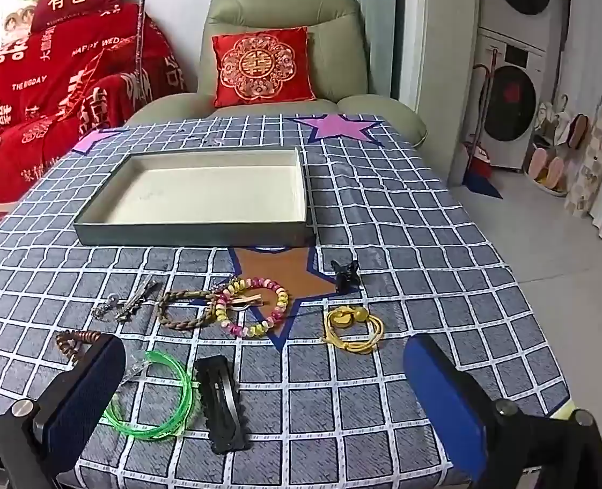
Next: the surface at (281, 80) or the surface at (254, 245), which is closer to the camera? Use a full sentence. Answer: Between the surface at (254, 245) and the surface at (281, 80), the nearer to the camera turns out to be the surface at (254, 245).
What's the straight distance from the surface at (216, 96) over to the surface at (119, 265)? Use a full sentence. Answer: From the surface at (216, 96) to the surface at (119, 265) it is 110.6cm.
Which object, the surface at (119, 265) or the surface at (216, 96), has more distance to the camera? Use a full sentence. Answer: Comparing the surface at (216, 96) and the surface at (119, 265), the more distant object is the surface at (216, 96).
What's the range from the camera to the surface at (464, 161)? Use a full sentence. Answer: The camera sees the surface at (464, 161) at a depth of 161.5cm.
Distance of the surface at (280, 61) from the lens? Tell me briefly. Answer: The camera is separated from the surface at (280, 61) by 118.7cm.
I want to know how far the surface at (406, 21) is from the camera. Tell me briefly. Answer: The depth of the surface at (406, 21) is 121.0cm.
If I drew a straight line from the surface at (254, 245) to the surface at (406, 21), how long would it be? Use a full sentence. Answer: The direct distance between the surface at (254, 245) and the surface at (406, 21) works out to 143.1cm.
